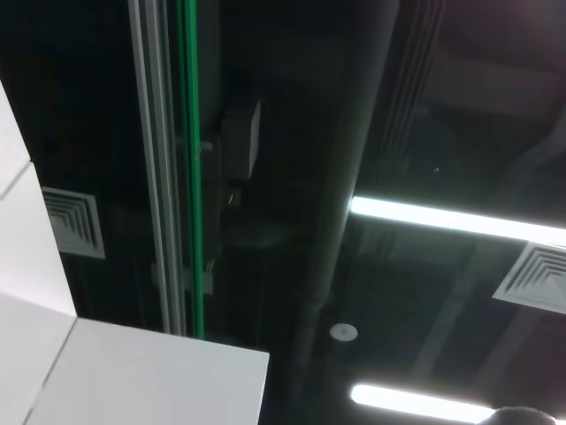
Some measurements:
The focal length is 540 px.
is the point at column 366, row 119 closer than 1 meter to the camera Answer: No.
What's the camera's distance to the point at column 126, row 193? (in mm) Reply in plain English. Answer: The range from the camera to the point at column 126, row 193 is 2669 millimeters.
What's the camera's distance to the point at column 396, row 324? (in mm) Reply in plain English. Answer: Along the camera's viewing axis, the point at column 396, row 324 is 3766 millimeters out.
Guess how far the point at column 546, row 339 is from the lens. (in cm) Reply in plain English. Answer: Seen from the camera, the point at column 546, row 339 lies at a depth of 367 centimeters.
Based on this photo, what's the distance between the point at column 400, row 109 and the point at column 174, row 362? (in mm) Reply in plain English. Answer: Measured point to point, the point at column 400, row 109 and the point at column 174, row 362 are 1733 millimeters apart.
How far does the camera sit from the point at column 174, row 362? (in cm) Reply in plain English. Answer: From the viewpoint of this photo, the point at column 174, row 362 is 101 centimeters away.
